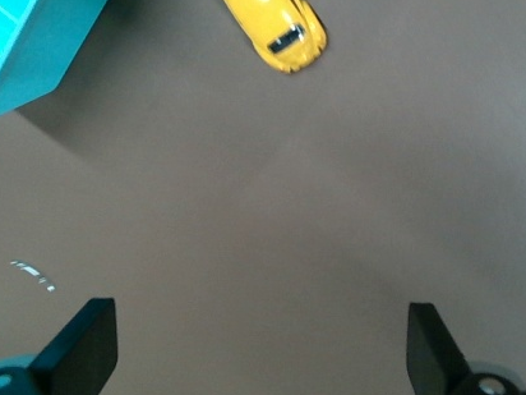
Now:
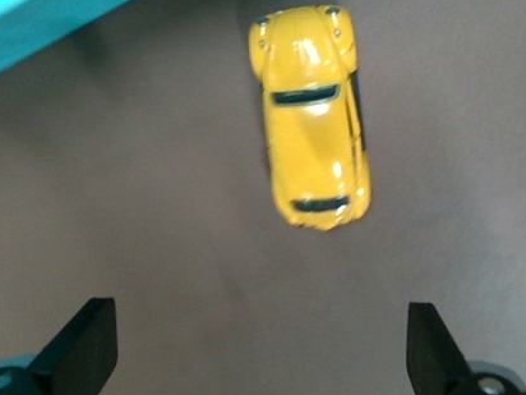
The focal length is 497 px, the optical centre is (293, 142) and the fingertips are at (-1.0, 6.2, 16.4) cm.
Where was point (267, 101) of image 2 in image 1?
out of view
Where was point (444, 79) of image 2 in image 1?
out of view
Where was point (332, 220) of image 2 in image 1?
[303, 50]
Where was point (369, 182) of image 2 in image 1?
[316, 18]
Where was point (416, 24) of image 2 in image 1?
out of view
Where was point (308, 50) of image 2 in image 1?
out of view
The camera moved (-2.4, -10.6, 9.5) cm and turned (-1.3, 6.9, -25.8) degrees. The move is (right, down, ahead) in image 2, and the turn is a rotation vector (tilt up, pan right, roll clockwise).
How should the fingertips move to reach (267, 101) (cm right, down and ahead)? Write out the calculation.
Match in image 1: out of view, so can't triangulate
Depth ≈ 22.4 cm
Right of the camera = (x - centre x) × depth / focal length = (267 - 293) × 22.4 / 497 = -1.2 cm
Down from the camera = (y - centre y) × depth / focal length = (101 - 142) × 22.4 / 497 = -1.8 cm
Offset = (right, down, depth) - fingertips = (-1.2, -1.8, 22.4) - (-1.0, 6.2, 16.4) = (-0.2, -8.0, 6.0) cm
Between the fingers? no
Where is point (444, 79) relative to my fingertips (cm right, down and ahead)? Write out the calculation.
Match in image 1: out of view, so can't triangulate
Depth ≈ 23.6 cm
Right of the camera = (x - centre x) × depth / focal length = (444 - 293) × 23.6 / 497 = 7.2 cm
Down from the camera = (y - centre y) × depth / focal length = (79 - 142) × 23.6 / 497 = -3.0 cm
Offset = (right, down, depth) - fingertips = (7.2, -3.0, 23.6) - (-1.0, 6.2, 16.4) = (8.2, -9.2, 7.2) cm
Between the fingers? no
